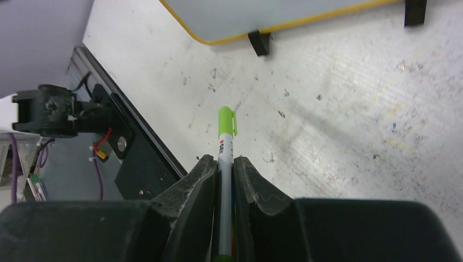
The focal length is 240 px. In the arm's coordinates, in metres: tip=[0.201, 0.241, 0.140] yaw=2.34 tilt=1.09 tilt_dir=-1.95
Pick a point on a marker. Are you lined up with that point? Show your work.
Marker: pixel (224, 210)
Spot straight below the gripper: (303, 154)
Error right in the picture ≈ 0.024 m (measured in the arm's xy plane; from this camera angle, the point appears left of the landing spot)
Error up in the picture ≈ -0.022 m
Picture right, in the arm's axes = (cos(yaw), sin(yaw)) = (cos(2.34), sin(2.34)) = (-0.696, 0.718)
Picture up, in the arm's axes = (-sin(yaw), cos(yaw)) = (-0.718, -0.696)
Move = error right × picture right + error up × picture up = 0.024 × (-0.696, 0.718) + (-0.022) × (-0.718, -0.696) = (-0.001, 0.033) m
New position = tip + move = (0.201, 0.241) + (-0.001, 0.033) = (0.200, 0.274) m
Distance to move = √((-0.001)² + 0.033²) = 0.033 m
Lined up (within 0.02 m)? 0.033 ≥ 0.02, so no
